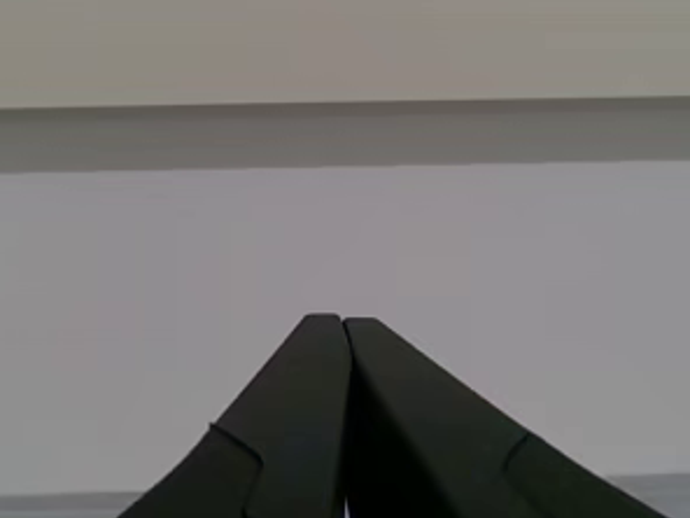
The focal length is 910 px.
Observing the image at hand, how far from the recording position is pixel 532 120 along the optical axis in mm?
522

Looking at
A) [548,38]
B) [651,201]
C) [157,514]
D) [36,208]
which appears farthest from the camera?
[651,201]

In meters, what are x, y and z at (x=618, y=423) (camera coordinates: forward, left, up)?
(0.621, -0.178, -0.107)

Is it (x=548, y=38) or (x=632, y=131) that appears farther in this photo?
(x=632, y=131)

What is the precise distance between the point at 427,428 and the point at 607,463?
0.595 metres

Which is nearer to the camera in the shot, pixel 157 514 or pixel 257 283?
pixel 157 514

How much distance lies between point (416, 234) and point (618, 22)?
0.164m

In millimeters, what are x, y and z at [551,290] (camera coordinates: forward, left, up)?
(572, -125, -18)

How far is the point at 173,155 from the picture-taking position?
1.654 ft

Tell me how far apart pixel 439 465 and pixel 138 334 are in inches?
19.73

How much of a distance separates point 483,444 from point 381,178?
45.6 cm

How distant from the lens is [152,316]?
1.798 feet

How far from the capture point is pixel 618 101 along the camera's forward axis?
1.716 ft

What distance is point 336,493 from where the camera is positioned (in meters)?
0.068

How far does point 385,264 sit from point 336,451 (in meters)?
0.479

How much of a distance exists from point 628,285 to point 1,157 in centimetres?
38.3

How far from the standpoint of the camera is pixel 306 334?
10.0 cm

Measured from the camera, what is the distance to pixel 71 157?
19.58 inches

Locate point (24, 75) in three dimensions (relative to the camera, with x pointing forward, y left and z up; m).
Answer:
(0.436, 0.160, 0.091)

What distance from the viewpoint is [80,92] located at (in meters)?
0.443

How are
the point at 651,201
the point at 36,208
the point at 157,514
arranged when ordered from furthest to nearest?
the point at 651,201
the point at 36,208
the point at 157,514

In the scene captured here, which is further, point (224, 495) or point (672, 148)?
point (672, 148)

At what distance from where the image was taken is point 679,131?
536mm
